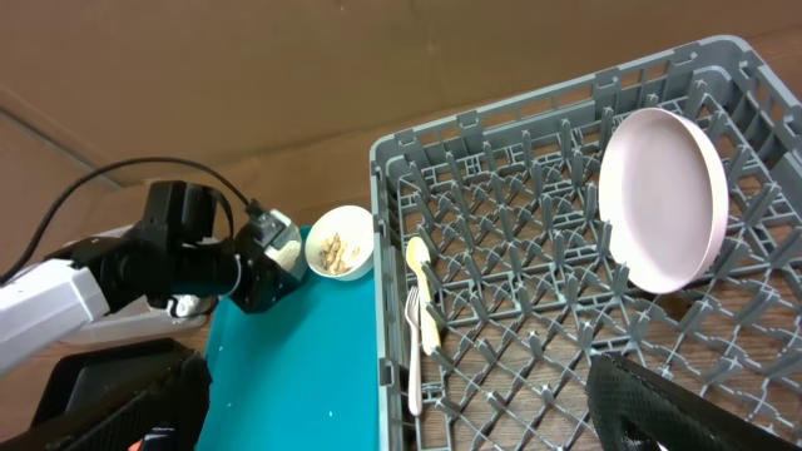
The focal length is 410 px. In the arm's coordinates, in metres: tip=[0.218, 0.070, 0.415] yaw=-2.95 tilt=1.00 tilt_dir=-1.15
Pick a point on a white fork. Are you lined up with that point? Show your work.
White fork: at (414, 357)
Where the gripper would land, going straight down: (526, 444)
Gap right in the image ≈ -0.119 m
Gap up in the image ≈ 0.095 m
Image right, in the arm's axes = (cos(yaw), sin(yaw)) = (cos(-2.95), sin(-2.95)) = (-0.982, -0.190)
Image up, in the arm's axes = (-sin(yaw), cos(yaw)) = (0.190, -0.982)
Move = gap right × image right + gap up × image up = -0.119 × (-0.982, -0.190) + 0.095 × (0.190, -0.982) = (0.135, -0.071) m
Goal = tip + move = (0.218, 0.070) + (0.135, -0.071) = (0.353, -0.001) m
Length of the move = √(0.135² + (-0.071)²) = 0.153 m
Lined up (within 0.02 m)? 0.153 ≥ 0.02, so no
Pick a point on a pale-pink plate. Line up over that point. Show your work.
Pale-pink plate: at (662, 194)
Where the gripper would land, going straight down: (526, 444)
Gap right in the image ≈ 0.174 m
Gap up in the image ≈ 0.222 m
Image right, in the arm's axes = (cos(yaw), sin(yaw)) = (cos(-2.95), sin(-2.95)) = (-0.982, -0.190)
Image up, in the arm's axes = (-sin(yaw), cos(yaw)) = (0.190, -0.982)
Move = gap right × image right + gap up × image up = 0.174 × (-0.982, -0.190) + 0.222 × (0.190, -0.982) = (-0.129, -0.251) m
Goal = tip + move = (0.218, 0.070) + (-0.129, -0.251) = (0.089, -0.181) m
Length of the move = √((-0.129)² + (-0.251)²) = 0.282 m
Lined up before moving (within 0.02 m)? 0.282 ≥ 0.02, so no
